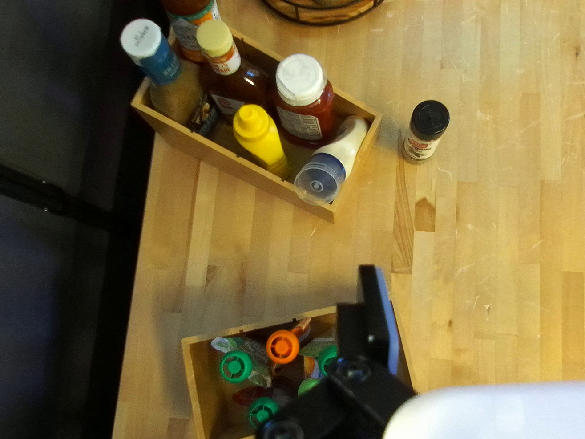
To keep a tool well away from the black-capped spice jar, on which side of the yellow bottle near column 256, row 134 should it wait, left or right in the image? left
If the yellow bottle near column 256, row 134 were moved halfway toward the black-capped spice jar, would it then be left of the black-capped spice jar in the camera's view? yes
